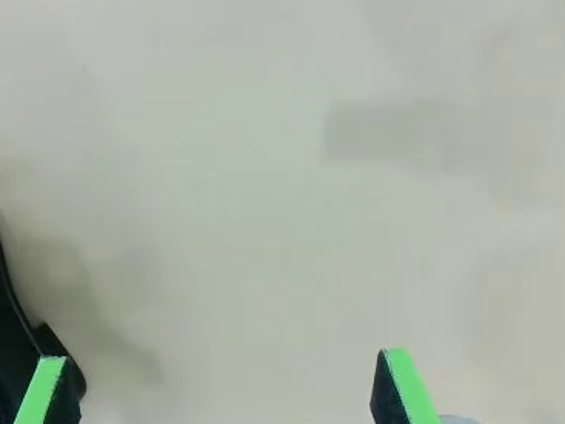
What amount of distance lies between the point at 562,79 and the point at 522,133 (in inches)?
1.51

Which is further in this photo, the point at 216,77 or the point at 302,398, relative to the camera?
the point at 302,398

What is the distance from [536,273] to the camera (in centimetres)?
31.4

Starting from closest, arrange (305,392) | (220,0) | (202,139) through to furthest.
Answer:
(220,0) → (202,139) → (305,392)

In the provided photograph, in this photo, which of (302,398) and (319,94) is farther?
(302,398)

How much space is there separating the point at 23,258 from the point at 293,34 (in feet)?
0.877

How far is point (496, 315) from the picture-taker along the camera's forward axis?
1.078 feet

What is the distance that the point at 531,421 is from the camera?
1.136 ft

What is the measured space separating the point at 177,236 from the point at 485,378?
226mm

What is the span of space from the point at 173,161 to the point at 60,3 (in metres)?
0.129

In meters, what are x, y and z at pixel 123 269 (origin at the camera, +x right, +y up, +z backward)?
(-0.111, -0.040, -0.381)

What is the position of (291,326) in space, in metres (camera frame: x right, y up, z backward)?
(0.007, -0.075, -0.364)

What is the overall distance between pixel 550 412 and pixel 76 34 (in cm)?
40.8

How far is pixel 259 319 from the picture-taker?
36.8 centimetres

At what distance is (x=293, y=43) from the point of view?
0.999ft

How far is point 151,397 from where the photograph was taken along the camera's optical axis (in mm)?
416

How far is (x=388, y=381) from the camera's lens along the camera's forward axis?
12.1cm

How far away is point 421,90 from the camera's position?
29.7cm

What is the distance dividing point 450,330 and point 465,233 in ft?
0.215

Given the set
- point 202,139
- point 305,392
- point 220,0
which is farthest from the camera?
point 305,392

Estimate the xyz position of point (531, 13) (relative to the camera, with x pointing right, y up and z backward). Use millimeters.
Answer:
(137, 105, -269)

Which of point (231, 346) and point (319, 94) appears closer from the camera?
point (319, 94)

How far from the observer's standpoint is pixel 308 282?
1.151 ft
